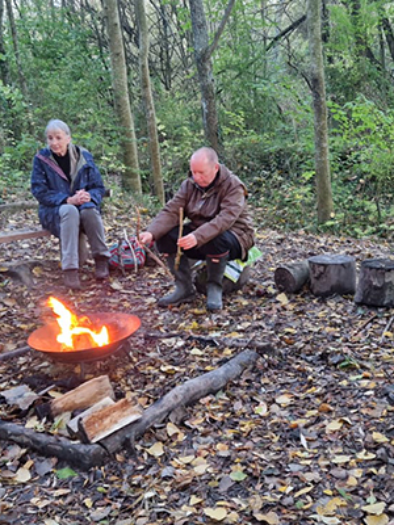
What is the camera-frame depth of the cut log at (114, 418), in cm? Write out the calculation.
Edges: (80, 435), (138, 403)
Physical span parallel to the image plane ≈ 35.7 cm
Apparent span = √((138 − 80)² + (435 − 403)²) = 66 px
Focal length ≈ 580 px
Distance = focal length × physical span ÷ apparent span = 580 × 35.7 ÷ 66 = 313.7 cm
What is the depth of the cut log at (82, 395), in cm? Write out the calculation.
Edges: (50, 410), (111, 384)
Physical span parallel to the image plane ≈ 39.5 cm
Apparent span = √((111 − 50)² + (410 − 384)²) = 66 px
Distance = focal length × physical span ÷ apparent span = 580 × 39.5 ÷ 66 = 347.1 cm
